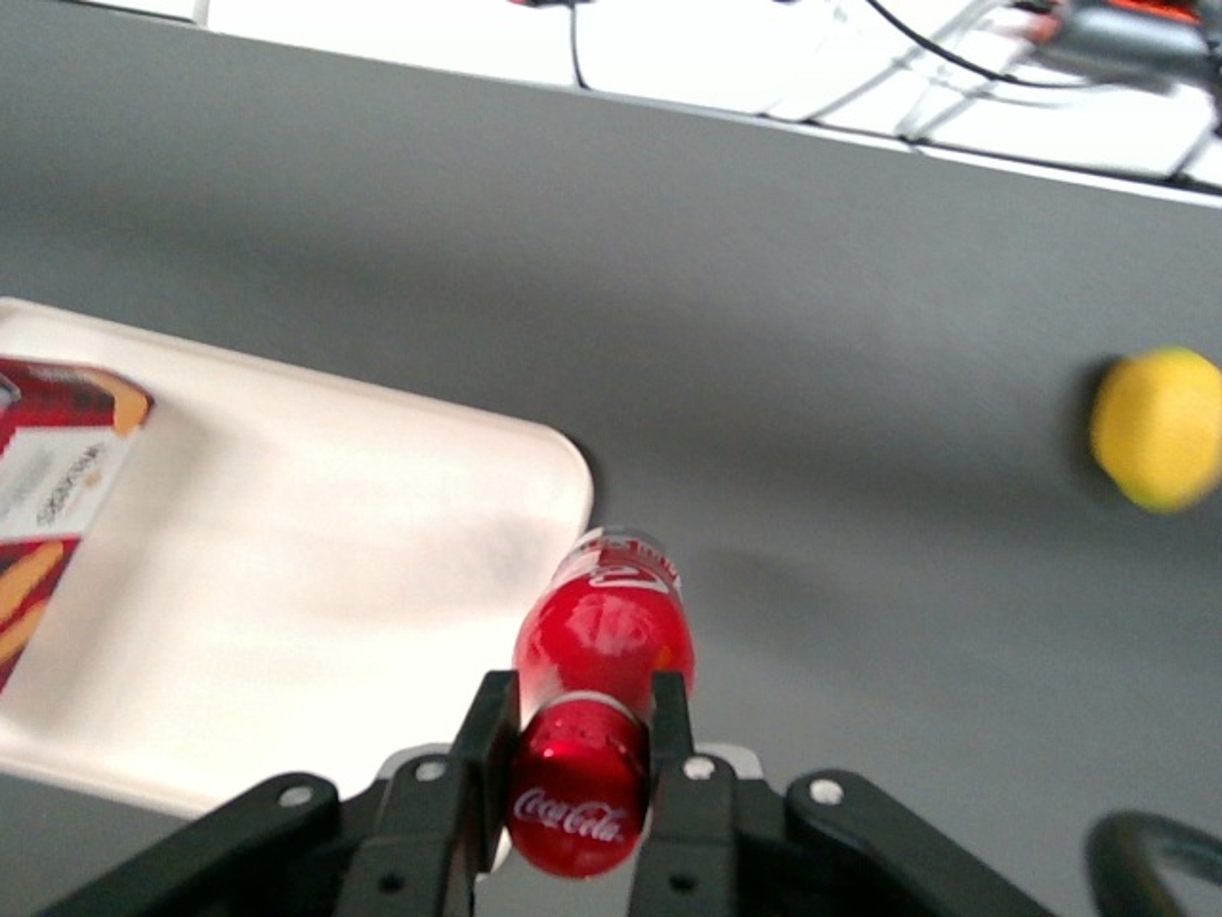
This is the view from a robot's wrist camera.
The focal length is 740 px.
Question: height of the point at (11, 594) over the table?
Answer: 28 mm.

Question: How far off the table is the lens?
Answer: 422 mm.

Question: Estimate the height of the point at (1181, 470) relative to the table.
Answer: 43 mm.

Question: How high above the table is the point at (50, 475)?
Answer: 48 mm.

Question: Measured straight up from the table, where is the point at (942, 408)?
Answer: 0 mm.

